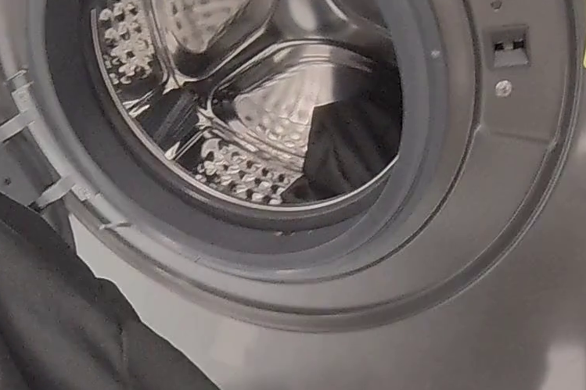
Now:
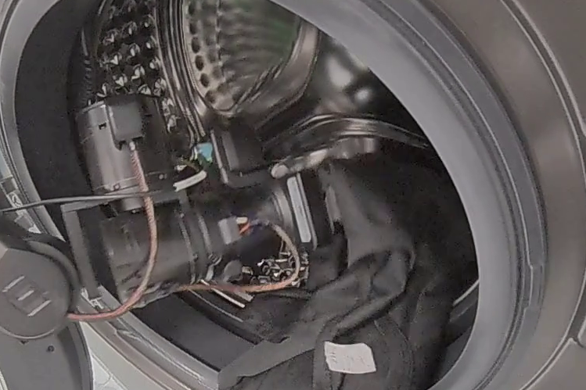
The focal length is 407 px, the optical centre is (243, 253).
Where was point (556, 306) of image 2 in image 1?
[459, 95]
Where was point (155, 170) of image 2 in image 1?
moved
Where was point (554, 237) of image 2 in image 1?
[447, 37]
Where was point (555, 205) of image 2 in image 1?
[443, 14]
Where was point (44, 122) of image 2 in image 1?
[59, 17]
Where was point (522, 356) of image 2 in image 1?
[443, 146]
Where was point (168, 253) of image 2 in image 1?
moved
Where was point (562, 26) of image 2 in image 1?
out of view
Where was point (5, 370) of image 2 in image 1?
hidden
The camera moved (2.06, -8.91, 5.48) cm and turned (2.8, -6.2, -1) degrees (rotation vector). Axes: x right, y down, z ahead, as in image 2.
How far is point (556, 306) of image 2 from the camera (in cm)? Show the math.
Match in image 1: (459, 95)
Lens distortion: too large to triangulate
Depth by eye ≈ 12.2 cm
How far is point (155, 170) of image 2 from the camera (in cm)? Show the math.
Match in image 1: it moved, so can't triangulate
Depth by eye ≈ 22.3 cm
